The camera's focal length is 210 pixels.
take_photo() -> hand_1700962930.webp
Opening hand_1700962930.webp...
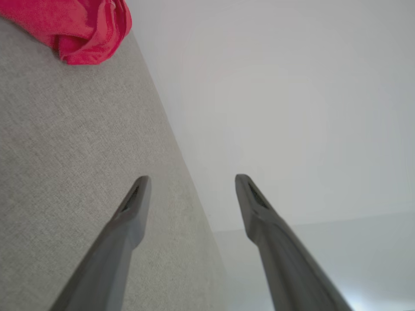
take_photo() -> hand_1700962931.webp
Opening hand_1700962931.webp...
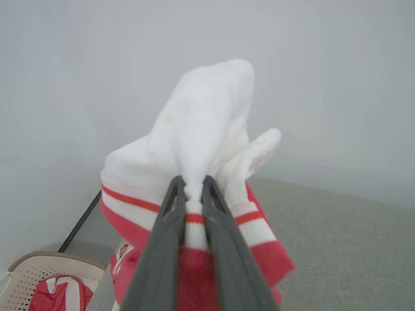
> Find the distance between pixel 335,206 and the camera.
39.0 cm
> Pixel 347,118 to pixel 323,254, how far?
24.4 cm
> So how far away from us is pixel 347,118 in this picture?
40.1 cm
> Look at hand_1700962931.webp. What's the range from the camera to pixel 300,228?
36.0 cm
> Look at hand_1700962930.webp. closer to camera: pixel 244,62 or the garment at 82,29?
the garment at 82,29
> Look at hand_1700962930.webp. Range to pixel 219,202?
80.1 cm
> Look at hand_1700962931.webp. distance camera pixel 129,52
43.9 cm
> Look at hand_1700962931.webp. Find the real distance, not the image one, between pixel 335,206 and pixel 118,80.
53.3 cm
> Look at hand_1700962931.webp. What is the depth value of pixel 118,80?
49.9 cm
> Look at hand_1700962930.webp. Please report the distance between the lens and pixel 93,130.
19.8 cm
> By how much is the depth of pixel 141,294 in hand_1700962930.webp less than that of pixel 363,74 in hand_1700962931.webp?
11.3 cm
